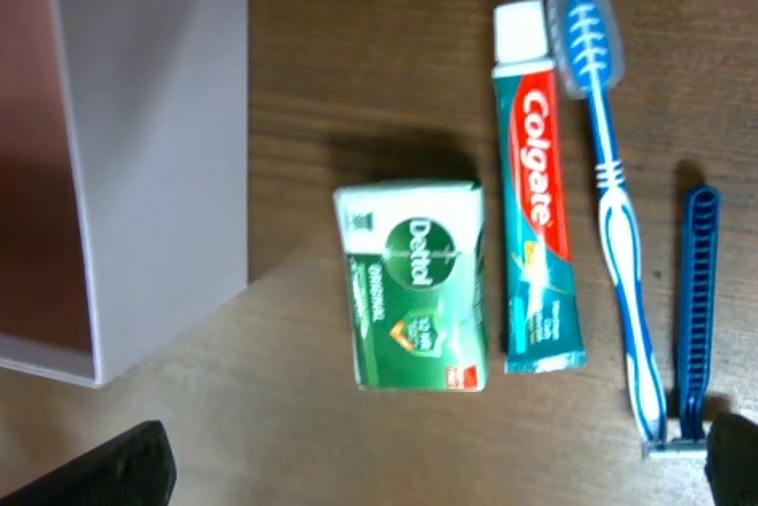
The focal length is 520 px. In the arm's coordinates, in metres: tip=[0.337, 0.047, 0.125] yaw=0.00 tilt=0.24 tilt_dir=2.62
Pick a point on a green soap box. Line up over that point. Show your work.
Green soap box: pixel (411, 286)
Spot straight below the gripper: (486, 259)
Error right in the picture ≈ -0.026 m
Error up in the picture ≈ -0.009 m
Picture right, in the arm's axes = (cos(yaw), sin(yaw)) = (cos(0.00), sin(0.00)) = (1.000, 0.000)
Picture up, in the arm's axes = (-sin(yaw), cos(yaw)) = (0.000, 1.000)
Move = error right · picture right + error up · picture up = -0.026 · (1.000, 0.000) + (-0.009) · (0.000, 1.000) = (-0.026, -0.009) m
Goal = tip + move = (0.337, 0.047) + (-0.026, -0.009) = (0.311, 0.038) m
Length of the move = √((-0.026)² + (-0.009)²) = 0.028 m
Lined up before moving (within 0.02 m)? 0.028 ≥ 0.02, so no
